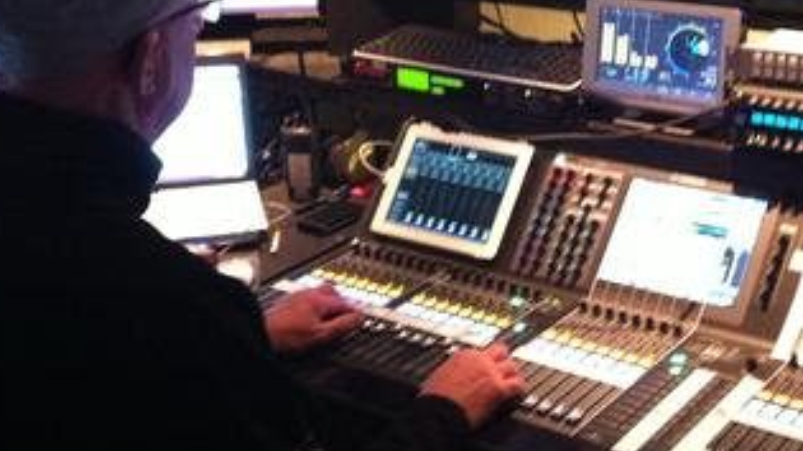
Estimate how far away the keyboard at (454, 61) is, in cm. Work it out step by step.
Edge pixels: (354, 48), (582, 80)
True size ≈ 40.0 cm
Size in the image = sqrt((582 - 354)^2 + (80 - 48)^2) = 230 px
Focal length ≈ 1240 px
Distance = focal length * true size / size in the image = 1240 * 40.0 / 230 = 215.7 cm
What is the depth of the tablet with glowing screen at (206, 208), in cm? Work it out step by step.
Edge pixels: (145, 219), (265, 207)
True size ≈ 22.2 cm
Size in the image = sqrt((265 - 145)^2 + (219 - 207)^2) = 121 px
Distance = focal length * true size / size in the image = 1240 * 22.2 / 121 = 227.5 cm
